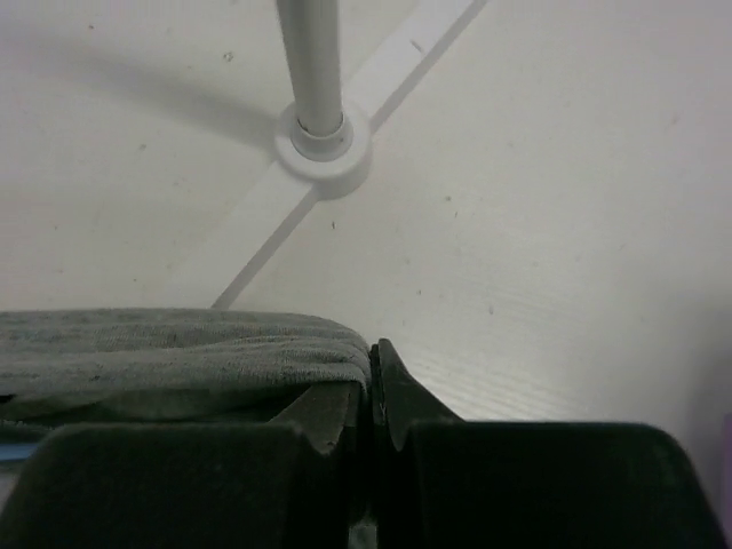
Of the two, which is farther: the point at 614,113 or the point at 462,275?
the point at 614,113

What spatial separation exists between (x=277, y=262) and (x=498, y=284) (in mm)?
130

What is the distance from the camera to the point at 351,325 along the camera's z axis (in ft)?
0.837

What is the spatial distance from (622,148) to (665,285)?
3.62 inches

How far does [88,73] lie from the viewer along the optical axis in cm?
29.2

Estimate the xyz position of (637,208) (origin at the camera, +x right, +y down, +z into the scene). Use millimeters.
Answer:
(170, -43, 275)

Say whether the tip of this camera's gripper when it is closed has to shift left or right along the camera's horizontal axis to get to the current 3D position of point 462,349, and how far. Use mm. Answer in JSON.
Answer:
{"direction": "right", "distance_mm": 57}

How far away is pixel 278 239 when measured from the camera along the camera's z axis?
26.0cm

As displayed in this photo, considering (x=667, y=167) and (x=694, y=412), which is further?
(x=667, y=167)

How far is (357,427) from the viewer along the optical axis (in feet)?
0.266

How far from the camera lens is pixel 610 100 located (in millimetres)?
293

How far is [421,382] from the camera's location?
9.76 inches

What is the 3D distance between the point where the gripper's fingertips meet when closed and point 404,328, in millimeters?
109

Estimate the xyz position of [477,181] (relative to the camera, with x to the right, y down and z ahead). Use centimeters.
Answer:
(6.9, -6.0, 27.8)

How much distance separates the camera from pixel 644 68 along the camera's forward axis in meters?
0.300

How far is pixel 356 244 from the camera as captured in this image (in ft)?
0.875

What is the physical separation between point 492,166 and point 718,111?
0.163 meters

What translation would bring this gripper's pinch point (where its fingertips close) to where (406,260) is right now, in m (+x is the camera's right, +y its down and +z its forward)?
(0.026, -0.033, 0.116)

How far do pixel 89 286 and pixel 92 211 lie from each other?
1.86 inches

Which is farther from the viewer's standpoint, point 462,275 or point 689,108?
point 689,108

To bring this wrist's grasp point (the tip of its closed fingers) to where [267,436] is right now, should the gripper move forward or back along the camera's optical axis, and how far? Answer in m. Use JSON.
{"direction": "back", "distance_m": 0.116}

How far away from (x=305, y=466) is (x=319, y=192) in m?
0.234

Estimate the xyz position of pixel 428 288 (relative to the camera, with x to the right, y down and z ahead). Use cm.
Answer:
(3.6, 0.7, 26.1)

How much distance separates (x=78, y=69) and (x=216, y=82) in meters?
0.092

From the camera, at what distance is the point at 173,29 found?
11.88 inches
